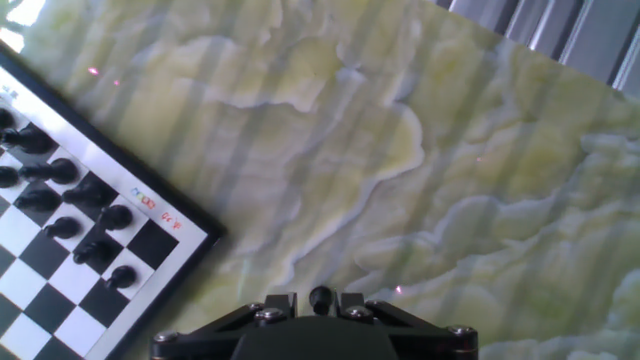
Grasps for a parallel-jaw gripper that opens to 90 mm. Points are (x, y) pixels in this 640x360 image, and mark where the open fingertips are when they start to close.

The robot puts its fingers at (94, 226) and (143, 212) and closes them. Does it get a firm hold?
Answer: Yes

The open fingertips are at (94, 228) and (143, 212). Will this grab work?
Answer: Yes

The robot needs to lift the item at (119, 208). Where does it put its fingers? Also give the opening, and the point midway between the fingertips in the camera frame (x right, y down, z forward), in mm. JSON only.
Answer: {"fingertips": [[117, 192], [118, 240]], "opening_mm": 28, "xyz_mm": [-118, 24, 262]}

